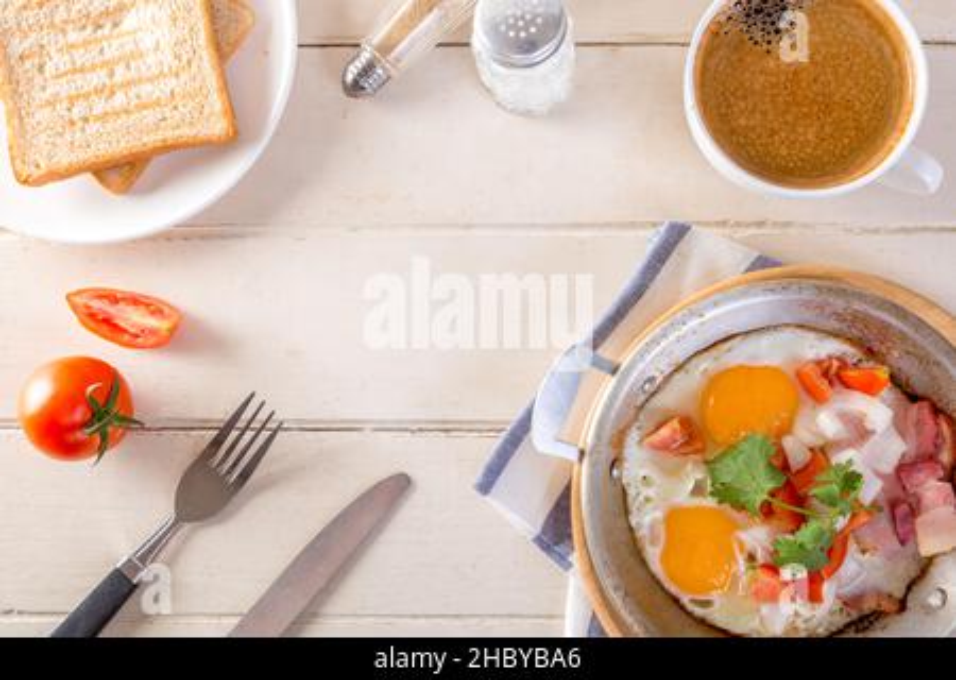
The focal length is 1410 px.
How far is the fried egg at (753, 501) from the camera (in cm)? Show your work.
Endpoints: (771, 328), (771, 636)
Actual span ~ 12.6 cm
Span in the image = 636 - 328 = 308 px
Depth = focal length * actual span / span in the image = 1410 * 12.6 / 308 = 57.7 cm
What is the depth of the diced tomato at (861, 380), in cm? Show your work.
Endpoints: (837, 378), (890, 378)
Actual span ~ 2.2 cm
Span in the image = 890 - 837 = 53 px
Depth = focal length * actual span / span in the image = 1410 * 2.2 / 53 = 58.5 cm
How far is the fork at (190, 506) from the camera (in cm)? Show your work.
Endpoints: (272, 409), (79, 638)
Actual span ~ 12.9 cm
Span in the image = sqrt((272 - 79)**2 + (638 - 409)**2) = 299 px
Depth = focal length * actual span / span in the image = 1410 * 12.9 / 299 = 60.8 cm
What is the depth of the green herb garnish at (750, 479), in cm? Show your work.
Endpoints: (752, 433), (752, 515)
Actual span ~ 3.2 cm
Span in the image = 515 - 433 = 82 px
Depth = focal length * actual span / span in the image = 1410 * 3.2 / 82 = 55.0 cm
